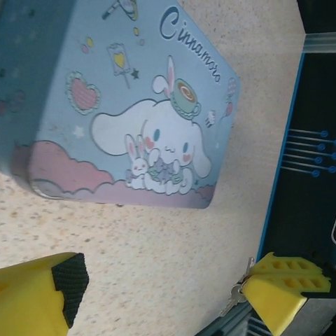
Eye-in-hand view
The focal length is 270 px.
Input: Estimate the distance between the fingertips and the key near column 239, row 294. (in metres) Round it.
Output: 0.12 m
